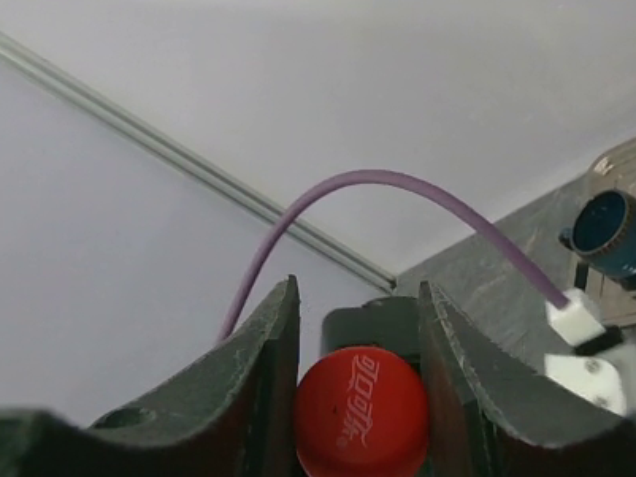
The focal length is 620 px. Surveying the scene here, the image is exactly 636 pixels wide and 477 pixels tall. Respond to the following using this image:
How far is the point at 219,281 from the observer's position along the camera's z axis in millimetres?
1030

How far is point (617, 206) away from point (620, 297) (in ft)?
0.312

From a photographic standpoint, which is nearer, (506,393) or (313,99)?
(506,393)

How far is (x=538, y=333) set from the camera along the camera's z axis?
28.08 inches

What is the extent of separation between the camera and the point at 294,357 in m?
0.109

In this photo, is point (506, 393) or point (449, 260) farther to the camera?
point (449, 260)

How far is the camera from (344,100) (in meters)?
0.867

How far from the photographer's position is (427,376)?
0.106 meters

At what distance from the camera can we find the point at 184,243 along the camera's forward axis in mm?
1023

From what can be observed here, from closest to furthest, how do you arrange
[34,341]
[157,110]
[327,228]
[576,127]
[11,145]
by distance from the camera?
[576,127] → [34,341] → [11,145] → [157,110] → [327,228]

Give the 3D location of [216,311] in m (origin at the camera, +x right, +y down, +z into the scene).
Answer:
(-0.159, 0.115, 1.008)

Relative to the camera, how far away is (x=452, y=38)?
28.79 inches

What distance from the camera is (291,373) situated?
106mm

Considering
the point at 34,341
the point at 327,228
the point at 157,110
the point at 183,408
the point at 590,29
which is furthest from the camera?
the point at 327,228

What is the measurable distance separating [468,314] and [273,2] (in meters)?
0.492

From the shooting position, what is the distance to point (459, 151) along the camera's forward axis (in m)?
0.873

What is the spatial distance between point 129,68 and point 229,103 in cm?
16.0

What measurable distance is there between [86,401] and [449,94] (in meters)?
0.636

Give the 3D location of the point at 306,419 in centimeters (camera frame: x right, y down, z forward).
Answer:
(-0.2, 3.5, 12.2)

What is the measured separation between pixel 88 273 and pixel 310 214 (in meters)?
0.377

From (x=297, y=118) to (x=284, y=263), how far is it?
28.7 centimetres

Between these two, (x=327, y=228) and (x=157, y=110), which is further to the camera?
(x=327, y=228)

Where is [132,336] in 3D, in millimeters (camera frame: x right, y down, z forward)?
(-267, 142, 929)
